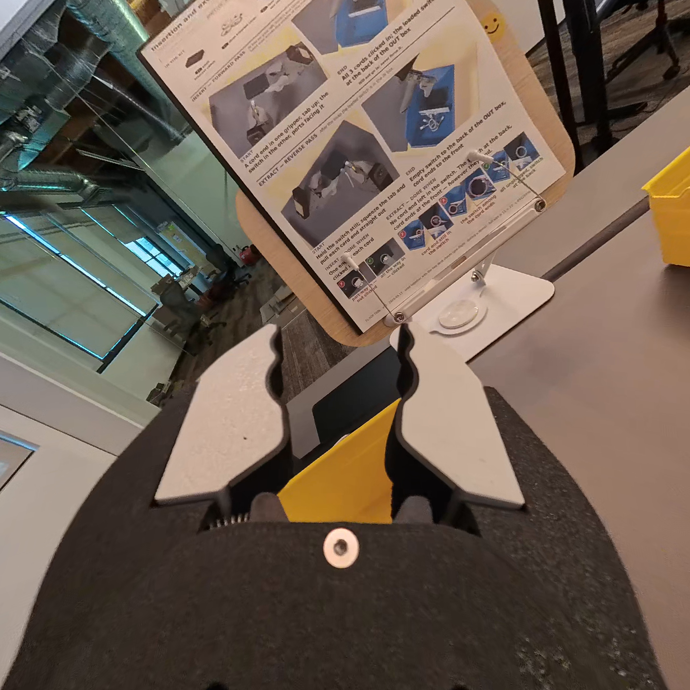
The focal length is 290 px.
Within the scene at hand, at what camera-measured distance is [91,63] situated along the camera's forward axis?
2859 millimetres

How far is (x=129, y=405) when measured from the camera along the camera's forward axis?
9.744ft

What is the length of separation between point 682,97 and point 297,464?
35.58 inches

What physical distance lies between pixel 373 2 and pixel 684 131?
1.734 ft

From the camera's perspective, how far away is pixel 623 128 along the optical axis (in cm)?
171.0

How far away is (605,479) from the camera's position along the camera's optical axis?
9.62 inches

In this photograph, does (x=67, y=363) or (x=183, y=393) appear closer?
(x=183, y=393)

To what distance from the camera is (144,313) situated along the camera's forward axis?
486.8cm

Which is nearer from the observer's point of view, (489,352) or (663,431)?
(663,431)

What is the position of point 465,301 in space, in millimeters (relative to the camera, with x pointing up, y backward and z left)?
(71, -473, -197)

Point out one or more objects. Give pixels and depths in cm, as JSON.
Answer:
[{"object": "yellow smiley sticker", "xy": [491, 23], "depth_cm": 29.2}, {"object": "thumbnail photos", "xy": [428, 231], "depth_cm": 32.6}, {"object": "tilted wooden board", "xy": [529, 87], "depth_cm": 30.4}, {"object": "printed instruction sheet", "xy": [337, 150], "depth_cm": 30.8}, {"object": "white desk stand", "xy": [496, 294], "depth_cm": 45.4}]

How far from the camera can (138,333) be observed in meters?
4.316

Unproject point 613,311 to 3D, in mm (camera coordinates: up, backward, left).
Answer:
(38, -332, -308)

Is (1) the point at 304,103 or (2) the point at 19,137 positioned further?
(2) the point at 19,137

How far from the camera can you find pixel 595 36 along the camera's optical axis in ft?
2.133

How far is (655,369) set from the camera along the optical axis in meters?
0.273

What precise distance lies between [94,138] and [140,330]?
330.3 cm

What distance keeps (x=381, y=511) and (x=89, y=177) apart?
254.58 inches
